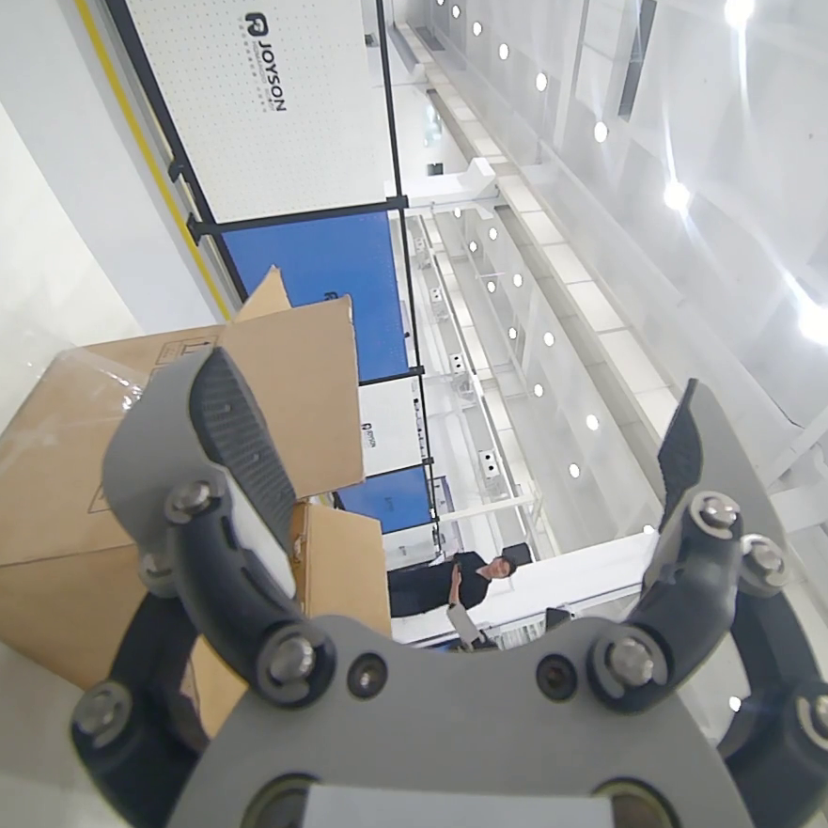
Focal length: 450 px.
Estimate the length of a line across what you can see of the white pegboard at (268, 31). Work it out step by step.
True span ≈ 92.7 cm
Edge pixels: (144, 49), (359, 19)
Apparent span = √((359 - 144)² + (49 - 19)²) = 217 px
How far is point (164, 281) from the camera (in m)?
2.013
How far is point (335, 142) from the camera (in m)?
2.301
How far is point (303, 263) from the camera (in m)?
2.752
